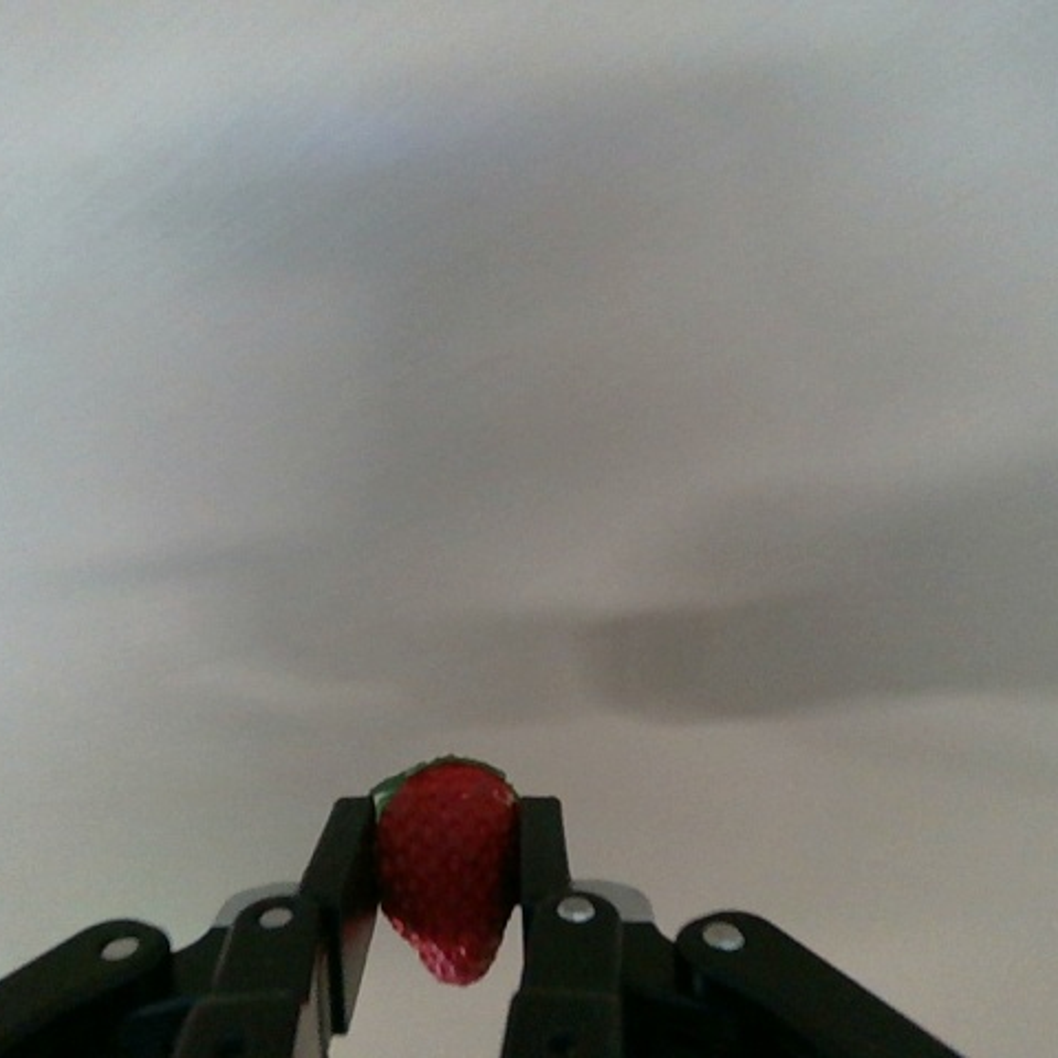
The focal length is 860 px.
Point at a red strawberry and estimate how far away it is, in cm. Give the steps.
Position in the image: (446, 827)
Edge pixels: (445, 759), (445, 981)
Size in the image = 981 - 759 = 222 px
True size: about 3.7 cm
Depth = focal length * true size / size in the image = 860 * 3.7 / 222 = 14.3 cm
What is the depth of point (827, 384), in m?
0.159
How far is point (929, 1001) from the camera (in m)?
0.229
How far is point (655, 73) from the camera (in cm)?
14.2
